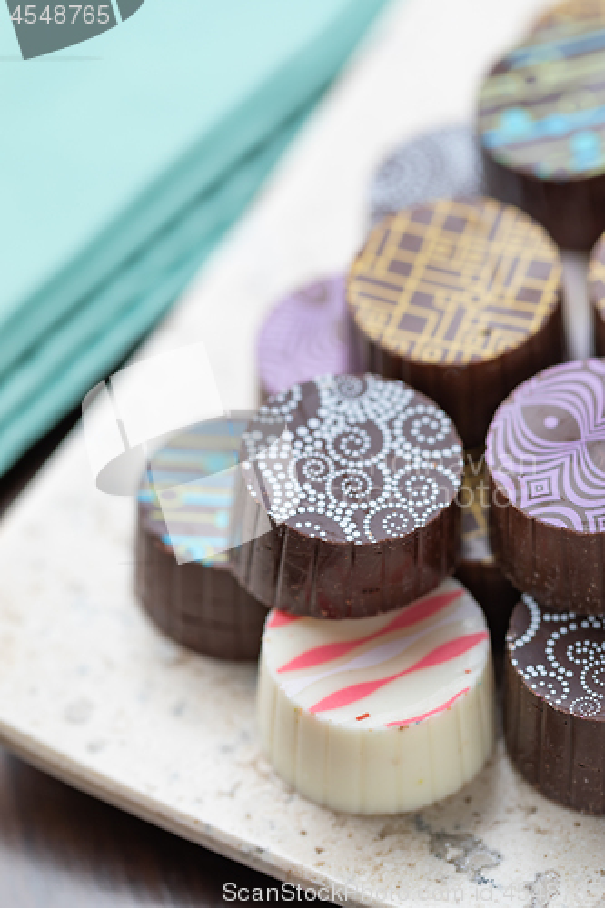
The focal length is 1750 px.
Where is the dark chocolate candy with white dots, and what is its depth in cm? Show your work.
Position in the image: (349, 498)
Opposite edges: (315, 614), (386, 380)
Size in pixels = √((386 − 315)² + (614 − 380)²) = 245 px
True size ≈ 2.9 cm
Distance from the camera = focal length × true size ÷ size in pixels = 1750 × 2.9 ÷ 245 = 20.7 cm
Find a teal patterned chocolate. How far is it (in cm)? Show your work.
Position in the image: (193, 493)
Opposite edges: (180, 560), (206, 424)
Size in pixels = √((206 − 180)² + (560 − 424)²) = 138 px
True size ≈ 1.8 cm
Distance from the camera = focal length × true size ÷ size in pixels = 1750 × 1.8 ÷ 138 = 22.8 cm
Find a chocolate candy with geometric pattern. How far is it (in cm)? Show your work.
Position in the image: (458, 304)
Opposite edges: (420, 206), (484, 442)
Size in pixels = √((484 − 420)² + (442 − 206)²) = 245 px
True size ≈ 3.1 cm
Distance from the camera = focal length × true size ÷ size in pixels = 1750 × 3.1 ÷ 245 = 22.1 cm
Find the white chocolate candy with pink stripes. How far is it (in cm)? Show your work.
Position in the image: (378, 703)
Opposite edges: (260, 734), (491, 674)
Size in pixels = √((491 − 260)² + (734 − 674)²) = 239 px
True size ≈ 2.8 cm
Distance from the camera = focal length × true size ÷ size in pixels = 1750 × 2.8 ÷ 239 = 20.5 cm
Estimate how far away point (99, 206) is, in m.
0.270
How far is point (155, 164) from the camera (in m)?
0.279
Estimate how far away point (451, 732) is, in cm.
20.7
